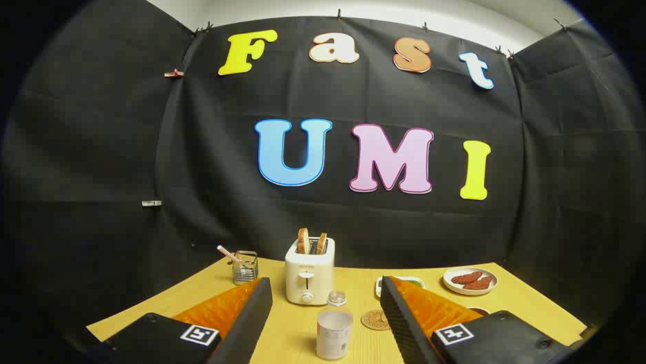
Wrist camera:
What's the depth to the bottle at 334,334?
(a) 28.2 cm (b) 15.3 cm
(a)
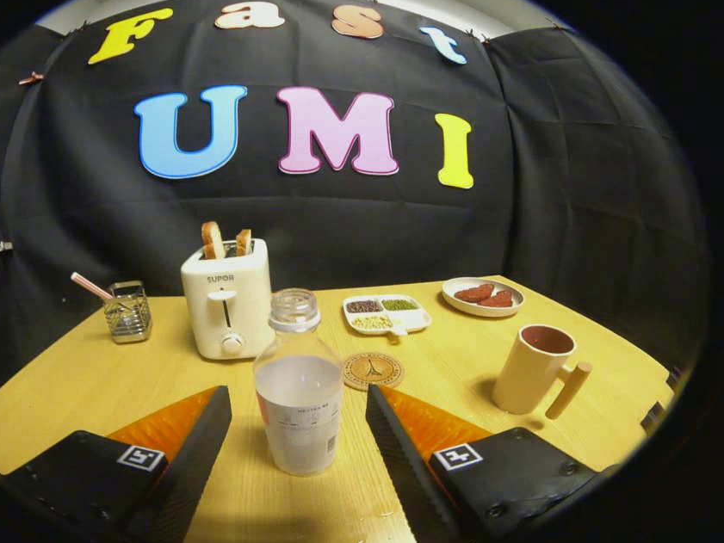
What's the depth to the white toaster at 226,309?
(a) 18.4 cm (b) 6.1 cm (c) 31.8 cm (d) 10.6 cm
(c)
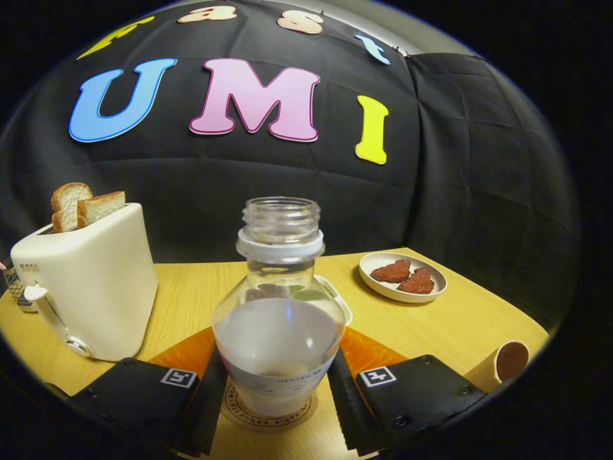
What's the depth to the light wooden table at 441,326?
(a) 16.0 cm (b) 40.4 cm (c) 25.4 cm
(c)
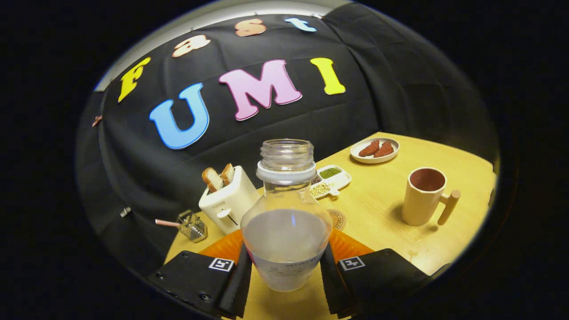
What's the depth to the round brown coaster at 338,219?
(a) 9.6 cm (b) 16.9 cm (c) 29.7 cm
(c)
